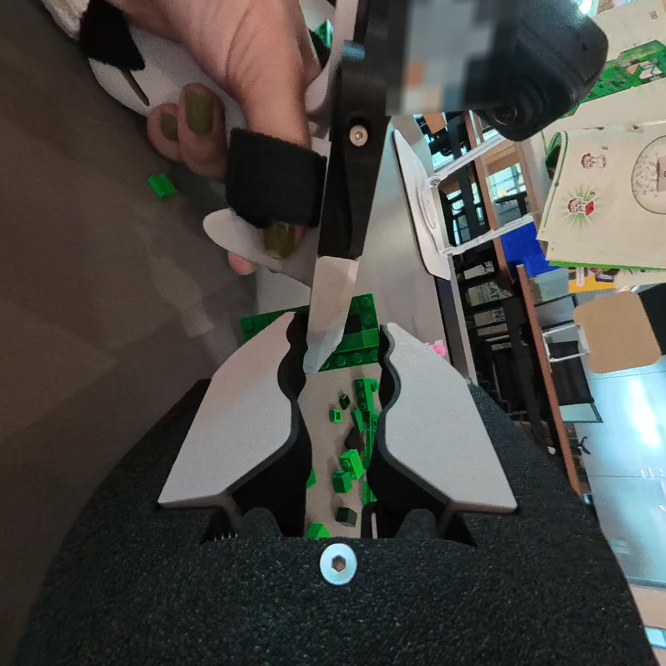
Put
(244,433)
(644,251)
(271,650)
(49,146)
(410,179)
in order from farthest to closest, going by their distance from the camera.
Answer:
(410,179)
(644,251)
(49,146)
(244,433)
(271,650)

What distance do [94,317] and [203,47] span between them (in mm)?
89

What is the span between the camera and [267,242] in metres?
0.12

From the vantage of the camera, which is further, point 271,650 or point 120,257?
point 120,257

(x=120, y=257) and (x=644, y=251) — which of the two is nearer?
(x=120, y=257)

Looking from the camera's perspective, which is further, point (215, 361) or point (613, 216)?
point (613, 216)

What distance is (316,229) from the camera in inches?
4.68

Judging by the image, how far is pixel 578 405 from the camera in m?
2.14

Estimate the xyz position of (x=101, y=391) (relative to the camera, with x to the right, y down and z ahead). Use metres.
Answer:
(-0.076, 0.020, 0.103)

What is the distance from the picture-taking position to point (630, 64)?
410mm

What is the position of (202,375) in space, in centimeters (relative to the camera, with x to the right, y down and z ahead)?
(-5.6, 1.8, 13.4)

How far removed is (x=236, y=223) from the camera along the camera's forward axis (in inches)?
4.78

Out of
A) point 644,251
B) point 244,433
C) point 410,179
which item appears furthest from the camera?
point 410,179

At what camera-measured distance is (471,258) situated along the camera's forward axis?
178.8 cm

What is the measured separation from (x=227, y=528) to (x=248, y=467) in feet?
0.04

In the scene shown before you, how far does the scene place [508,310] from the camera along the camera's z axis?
61.76 inches

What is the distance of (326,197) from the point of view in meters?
0.11

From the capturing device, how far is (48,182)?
0.11 meters

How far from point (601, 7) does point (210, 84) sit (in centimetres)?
609.1

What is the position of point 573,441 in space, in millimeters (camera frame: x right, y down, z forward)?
(1744, 791, 2183)

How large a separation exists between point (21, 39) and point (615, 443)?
4.11 m

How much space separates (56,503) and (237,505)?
0.07 metres

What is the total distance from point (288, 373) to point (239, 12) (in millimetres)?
101
